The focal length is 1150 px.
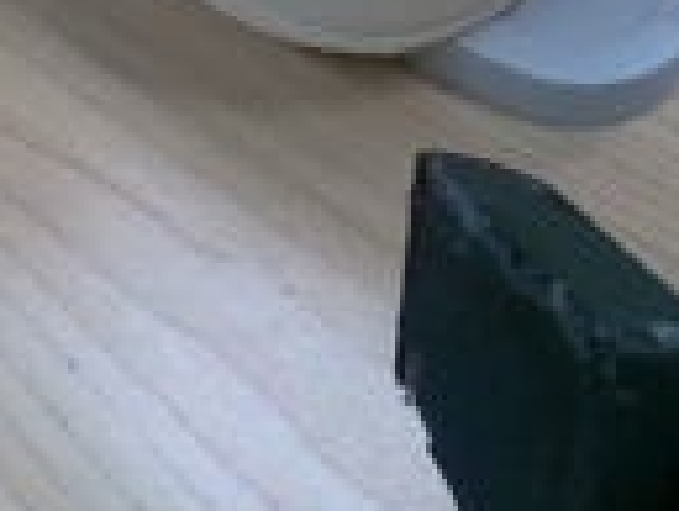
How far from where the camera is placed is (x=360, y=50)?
215mm

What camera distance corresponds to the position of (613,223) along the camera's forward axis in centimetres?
21.7

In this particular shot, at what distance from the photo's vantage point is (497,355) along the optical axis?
90 mm

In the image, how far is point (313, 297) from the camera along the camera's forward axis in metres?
0.21

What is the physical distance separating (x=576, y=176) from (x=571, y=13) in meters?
0.03

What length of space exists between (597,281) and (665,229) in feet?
0.45

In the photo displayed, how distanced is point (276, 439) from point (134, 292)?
40 mm

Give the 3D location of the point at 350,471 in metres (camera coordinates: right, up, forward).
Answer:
(0.001, -0.035, 0.194)

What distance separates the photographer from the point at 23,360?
0.677 feet

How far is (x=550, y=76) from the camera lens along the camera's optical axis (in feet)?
0.72

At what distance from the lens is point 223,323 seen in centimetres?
20.9

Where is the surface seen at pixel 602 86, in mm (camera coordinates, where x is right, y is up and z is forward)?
(46, 31, 218)

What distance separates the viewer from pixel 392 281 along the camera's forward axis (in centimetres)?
21.3

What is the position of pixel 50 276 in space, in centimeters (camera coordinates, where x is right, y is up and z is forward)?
(-5.6, -0.4, 21.6)

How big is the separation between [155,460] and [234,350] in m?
0.02

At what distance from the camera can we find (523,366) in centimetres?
8.6
